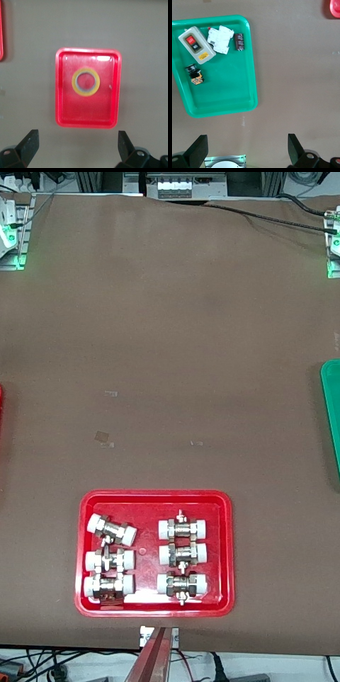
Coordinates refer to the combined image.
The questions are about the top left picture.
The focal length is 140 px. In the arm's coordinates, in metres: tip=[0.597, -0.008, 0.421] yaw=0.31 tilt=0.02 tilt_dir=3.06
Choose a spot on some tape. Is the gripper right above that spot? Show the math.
Tape: at (85, 82)
Where the gripper would land: (87, 87)
Offset right in the image ≈ -0.007 m
Offset up in the image ≈ 0.024 m
Image right, in the arm's axes = (cos(yaw), sin(yaw)) = (cos(0.31), sin(0.31)) = (0.952, 0.305)
Image up, in the arm's axes = (-sin(yaw), cos(yaw)) = (-0.305, 0.952)
Move = offset right × image right + offset up × image up = -0.007 × (0.952, 0.305) + 0.024 × (-0.305, 0.952) = (-0.014, 0.021) m
New position = tip + move = (0.597, -0.008) + (-0.014, 0.021) = (0.583, 0.013) m
Length of the move = √((-0.014)² + 0.021²) = 0.025 m
Lined up (within 0.02 m)? 0.025 ≥ 0.02, so no
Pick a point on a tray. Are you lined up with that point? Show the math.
Tray: at (88, 113)
Where the gripper would land: (87, 87)
Offset right in the image ≈ 0.002 m
Offset up in the image ≈ -0.117 m
Image right, in the arm's axes = (cos(yaw), sin(yaw)) = (cos(0.31), sin(0.31)) = (0.952, 0.305)
Image up, in the arm's axes = (-sin(yaw), cos(yaw)) = (-0.305, 0.952)
Move = offset right × image right + offset up × image up = 0.002 × (0.952, 0.305) + (-0.117) × (-0.305, 0.952) = (0.038, -0.111) m
New position = tip + move = (0.597, -0.008) + (0.038, -0.111) = (0.635, -0.119) m
Length of the move = √(0.038² + (-0.111)²) = 0.117 m
Lined up (within 0.02 m)? 0.117 ≥ 0.02, so no
